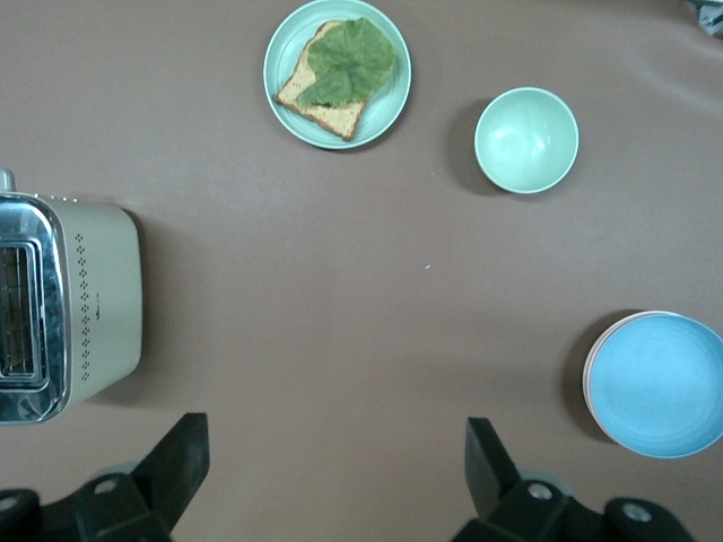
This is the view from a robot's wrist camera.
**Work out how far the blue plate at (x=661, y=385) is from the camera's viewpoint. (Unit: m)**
Roughly 0.622 m.

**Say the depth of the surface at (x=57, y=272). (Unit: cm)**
Depth: 46.0 cm.

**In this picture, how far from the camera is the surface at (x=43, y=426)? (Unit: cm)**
Depth: 65.3 cm.

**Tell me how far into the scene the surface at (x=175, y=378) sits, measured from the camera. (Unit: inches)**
Roughly 25.4 in from the viewpoint.

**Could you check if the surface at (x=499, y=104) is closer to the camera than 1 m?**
Yes.

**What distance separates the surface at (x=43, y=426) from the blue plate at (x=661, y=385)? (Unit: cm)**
They're about 91.2 cm apart.

